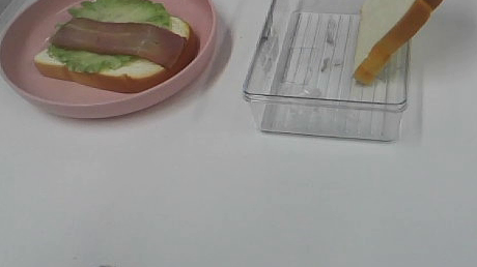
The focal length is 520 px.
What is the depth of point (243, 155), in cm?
43.5
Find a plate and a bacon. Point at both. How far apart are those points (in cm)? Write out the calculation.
Plate: at (65, 98), depth ≈ 47.8 cm
Bacon: at (155, 43), depth ≈ 47.2 cm
Offset across the image ≈ 9.7 cm
Depth offset = 47.8 - 47.2 = 0.6 cm
Straight-line distance = sqrt(offset across the image^2 + depth offset^2) = sqrt(9.7^2 + 0.6^2) = 9.7 cm
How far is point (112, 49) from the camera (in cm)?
47.2
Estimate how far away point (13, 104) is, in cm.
48.7
